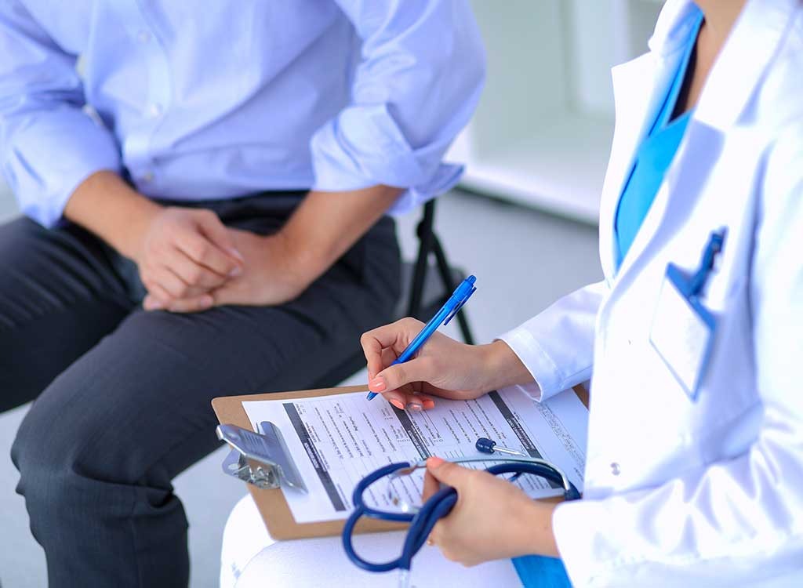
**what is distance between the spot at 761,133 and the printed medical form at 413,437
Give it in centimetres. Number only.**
40.9

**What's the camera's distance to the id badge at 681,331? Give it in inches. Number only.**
43.3

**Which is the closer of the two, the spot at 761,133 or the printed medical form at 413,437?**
spot at 761,133

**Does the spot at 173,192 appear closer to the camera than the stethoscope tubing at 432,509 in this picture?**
no

